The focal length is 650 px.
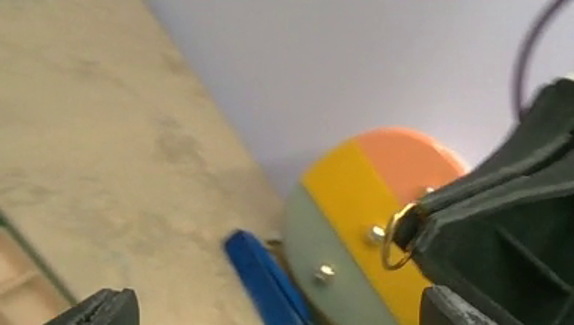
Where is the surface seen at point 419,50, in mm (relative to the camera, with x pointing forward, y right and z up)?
(854, 174, 145)

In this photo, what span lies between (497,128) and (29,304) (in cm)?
58.3

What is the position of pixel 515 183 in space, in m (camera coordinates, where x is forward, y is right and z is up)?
(0.217, 0.077, -0.007)

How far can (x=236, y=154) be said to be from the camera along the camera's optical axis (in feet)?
3.009

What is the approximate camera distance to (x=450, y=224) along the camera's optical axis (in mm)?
190

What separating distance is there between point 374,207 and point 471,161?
0.565ft

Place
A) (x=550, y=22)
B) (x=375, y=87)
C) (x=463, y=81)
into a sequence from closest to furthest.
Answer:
(x=550, y=22)
(x=463, y=81)
(x=375, y=87)

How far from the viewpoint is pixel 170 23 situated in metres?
1.039

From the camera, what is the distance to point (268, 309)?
2.372ft

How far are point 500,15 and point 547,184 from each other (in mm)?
643

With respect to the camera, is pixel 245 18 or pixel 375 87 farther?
pixel 245 18

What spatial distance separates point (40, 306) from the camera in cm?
47.0

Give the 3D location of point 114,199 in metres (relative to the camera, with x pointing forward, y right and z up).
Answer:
(0.675, -0.176, -0.039)

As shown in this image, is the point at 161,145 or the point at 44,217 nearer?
the point at 44,217

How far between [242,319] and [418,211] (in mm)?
532

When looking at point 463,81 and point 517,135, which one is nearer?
point 517,135

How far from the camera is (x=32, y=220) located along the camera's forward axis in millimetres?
580

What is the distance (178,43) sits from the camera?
1.037m

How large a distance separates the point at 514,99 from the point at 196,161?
40.3cm

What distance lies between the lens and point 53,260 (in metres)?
0.567

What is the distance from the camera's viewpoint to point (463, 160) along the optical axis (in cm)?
83.2

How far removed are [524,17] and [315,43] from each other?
0.284 m

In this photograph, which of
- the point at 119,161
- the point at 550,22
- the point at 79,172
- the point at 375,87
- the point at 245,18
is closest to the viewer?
the point at 79,172
